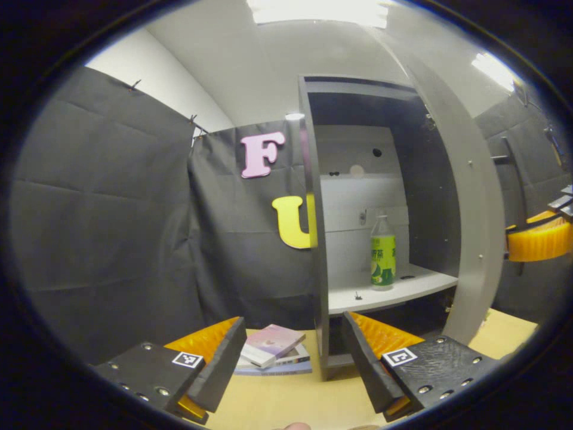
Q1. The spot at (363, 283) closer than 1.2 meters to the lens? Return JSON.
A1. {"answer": true}

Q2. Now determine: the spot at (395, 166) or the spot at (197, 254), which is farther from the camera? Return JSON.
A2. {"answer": "spot at (197, 254)"}

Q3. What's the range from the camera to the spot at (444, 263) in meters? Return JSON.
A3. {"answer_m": 0.405}

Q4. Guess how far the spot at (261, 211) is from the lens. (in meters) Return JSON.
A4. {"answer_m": 1.056}

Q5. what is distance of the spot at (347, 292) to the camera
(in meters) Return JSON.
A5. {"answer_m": 0.454}

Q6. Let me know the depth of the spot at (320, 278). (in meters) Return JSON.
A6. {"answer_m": 0.358}

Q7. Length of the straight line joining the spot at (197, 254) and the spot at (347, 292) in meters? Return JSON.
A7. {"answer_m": 0.835}

